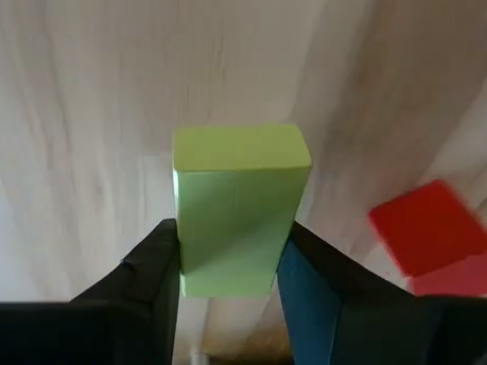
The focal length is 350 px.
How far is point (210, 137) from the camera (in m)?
0.077
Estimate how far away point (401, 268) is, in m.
0.109
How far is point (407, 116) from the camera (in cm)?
9.5
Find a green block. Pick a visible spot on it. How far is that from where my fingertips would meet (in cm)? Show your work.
Where the fingertips would meet: pixel (228, 237), depth ≈ 11.0 cm
Green block: pixel (240, 163), depth ≈ 7.2 cm
Forward = object depth − fingertip depth = 7.2 − 11.0 = -3.8 cm
Right of the fingertips ≈ -0.1 cm
Down from the fingertips ≈ -2.2 cm
Straight-line distance = √(forward² + right² + down²) = √((-3.8)² + (-0.1)² + (-2.2)²) = 4.4 cm
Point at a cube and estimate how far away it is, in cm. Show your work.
Location: (442, 247)
Opposite edges: (400, 269), (480, 224)
Span in the image = √((480 − 400)² + (269 − 224)²) = 92 px
Real span ≈ 2.7 cm
Depth = focal length × real span / span in the image = 350 × 2.7 / 92 = 10.3 cm
